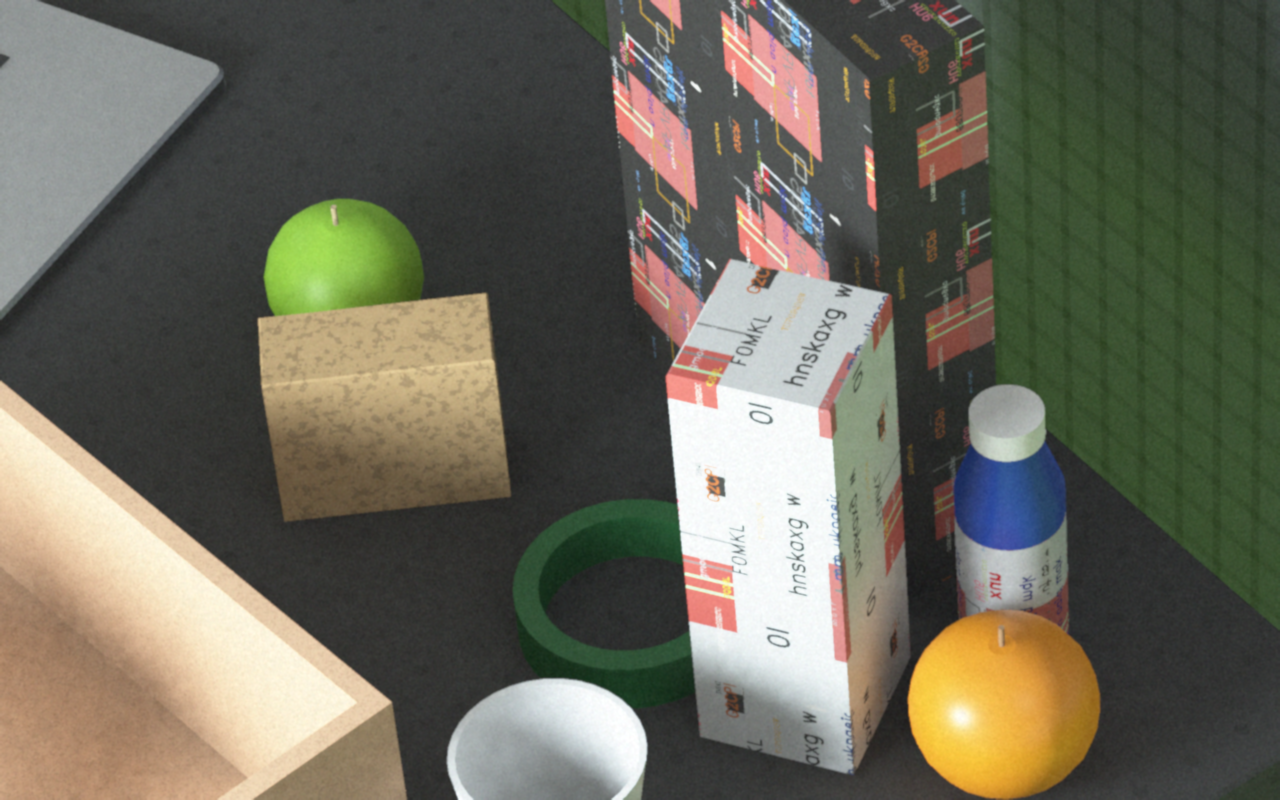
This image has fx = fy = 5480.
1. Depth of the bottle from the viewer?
Roughly 2.18m.
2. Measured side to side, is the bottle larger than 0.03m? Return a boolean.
True
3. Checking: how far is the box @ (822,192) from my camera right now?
Roughly 2.17m.
